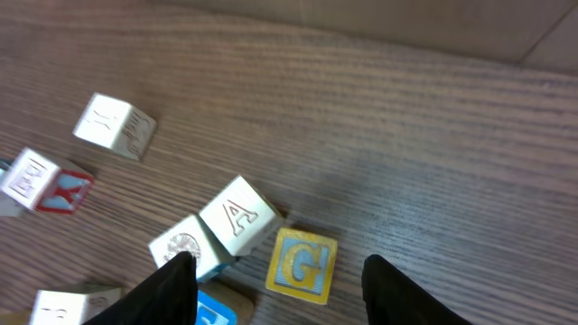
[request] To pick up the yellow cube at (300, 275), how wide is it across? [cm] Digits only.
[reply] 3
